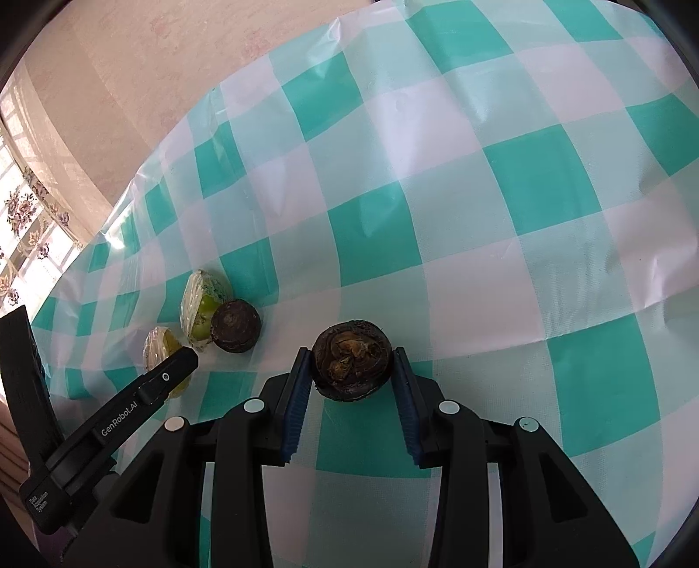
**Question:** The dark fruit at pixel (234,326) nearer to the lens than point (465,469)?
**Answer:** no

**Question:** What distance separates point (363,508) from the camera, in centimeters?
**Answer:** 9.0 cm

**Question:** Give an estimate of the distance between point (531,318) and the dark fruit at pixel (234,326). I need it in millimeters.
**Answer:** 184 mm

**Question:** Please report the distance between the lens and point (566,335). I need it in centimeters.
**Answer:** 9.4 cm

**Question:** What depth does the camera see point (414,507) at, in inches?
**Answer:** 3.3 in

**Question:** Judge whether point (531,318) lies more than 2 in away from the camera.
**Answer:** yes

